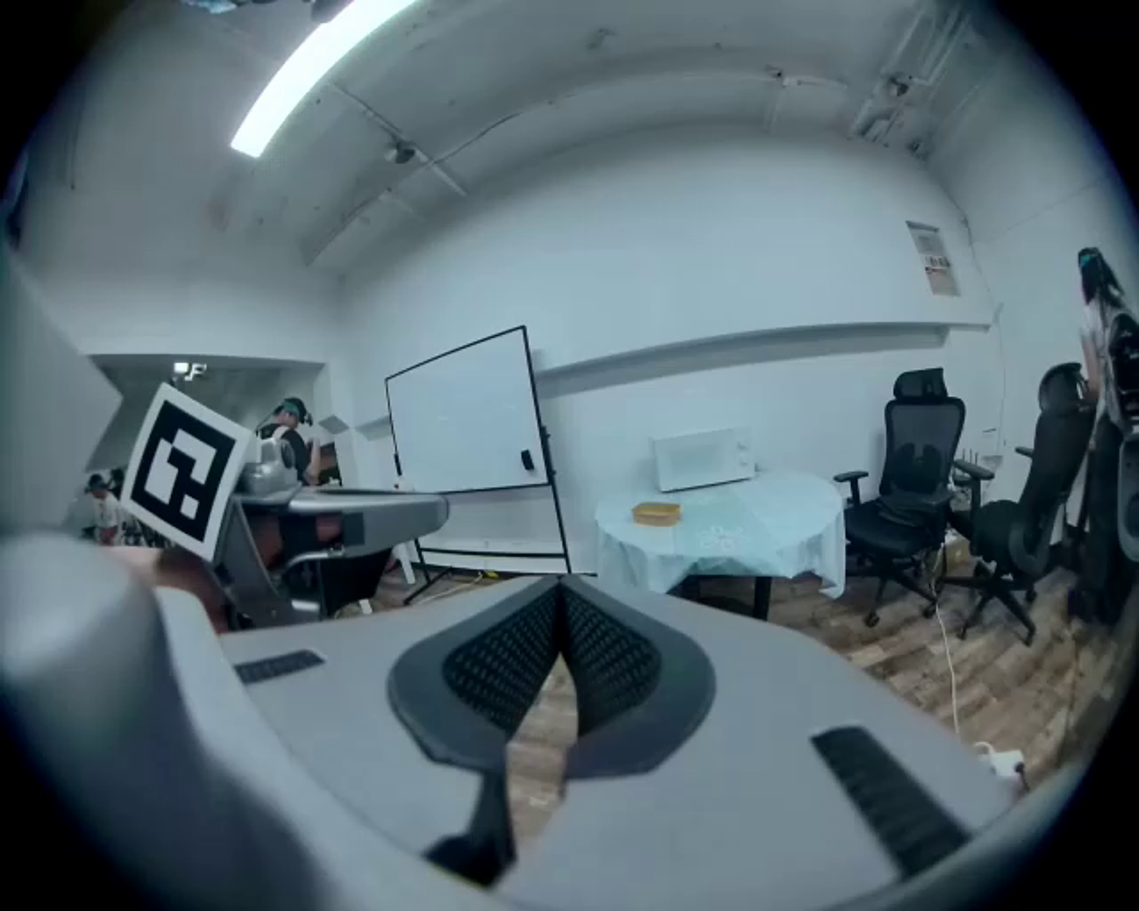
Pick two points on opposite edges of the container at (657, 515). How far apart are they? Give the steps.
True size ≈ 16.6 cm
Opposite edges: (632, 514), (680, 514)
Apparent size = 680 - 632 = 48 px
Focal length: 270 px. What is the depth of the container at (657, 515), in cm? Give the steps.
Depth = focal length × true size / apparent size = 270 × 16.6 / 48 = 93.4 cm
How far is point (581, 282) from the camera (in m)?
1.43
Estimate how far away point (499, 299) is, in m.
1.59
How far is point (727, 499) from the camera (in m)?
0.96
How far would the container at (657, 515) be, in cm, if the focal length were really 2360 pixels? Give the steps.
Depth = focal length × true size / apparent size = 2360 × 16.6 / 48 = 816.2 cm
